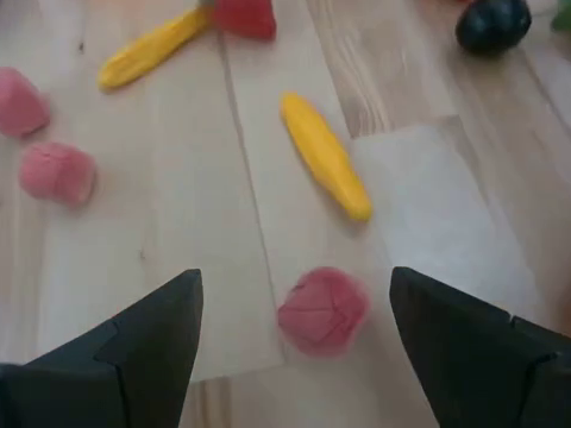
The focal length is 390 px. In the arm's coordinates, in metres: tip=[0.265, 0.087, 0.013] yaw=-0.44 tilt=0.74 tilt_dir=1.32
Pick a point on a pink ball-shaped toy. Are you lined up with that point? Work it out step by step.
Pink ball-shaped toy: pixel (324, 309)
Where the gripper would land if lowered vertically: (301, 288)
Offset right in the picture ≈ 0.007 m
Offset up in the picture ≈ -0.007 m
Picture right, in the arm's axes = (cos(yaw), sin(yaw)) = (cos(-0.44), sin(-0.44)) = (0.905, -0.426)
Picture up, in the arm's axes = (-sin(yaw), cos(yaw)) = (0.426, 0.905)
Move = offset right × picture right + offset up × picture up = 0.007 × (0.905, -0.426) + (-0.007) × (0.426, 0.905) = (0.003, -0.009) m
Goal = tip + move = (0.265, 0.087) + (0.003, -0.009) = (0.268, 0.078) m
Distance to move = √(0.003² + (-0.009)²) = 0.009 m
Lined up (within 0.02 m)? 0.009 < 0.02, so yes
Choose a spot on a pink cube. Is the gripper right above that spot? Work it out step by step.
Pink cube: pixel (10, 102)
Where the gripper would land if lowered vertically: (301, 288)
Offset right in the picture ≈ -0.130 m
Offset up in the picture ≈ 0.088 m
Picture right, in the arm's axes = (cos(yaw), sin(yaw)) = (cos(-0.44), sin(-0.44)) = (0.905, -0.426)
Picture up, in the arm's axes = (-sin(yaw), cos(yaw)) = (0.426, 0.905)
Move = offset right × picture right + offset up × picture up = -0.130 × (0.905, -0.426) + 0.088 × (0.426, 0.905) = (-0.080, 0.135) m
Goal = tip + move = (0.265, 0.087) + (-0.080, 0.135) = (0.185, 0.222) m
Distance to move = √((-0.080)² + 0.135²) = 0.157 m
Lined up (within 0.02 m)? 0.157 ≥ 0.02, so no
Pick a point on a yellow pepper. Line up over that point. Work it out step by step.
Yellow pepper: pixel (319, 146)
Where the gripper would land if lowered vertically: (301, 288)
Offset right in the picture ≈ 0.009 m
Offset up in the picture ≈ 0.057 m
Picture right, in the arm's axes = (cos(yaw), sin(yaw)) = (cos(-0.44), sin(-0.44)) = (0.905, -0.426)
Picture up, in the arm's axes = (-sin(yaw), cos(yaw)) = (0.426, 0.905)
Move = offset right × picture right + offset up × picture up = 0.009 × (0.905, -0.426) + 0.057 × (0.426, 0.905) = (0.032, 0.048) m
Goal = tip + move = (0.265, 0.087) + (0.032, 0.048) = (0.297, 0.135) m
Distance to move = √(0.032² + 0.048²) = 0.058 m
Already lined up (within 0.02 m)? 0.058 ≥ 0.02, so no
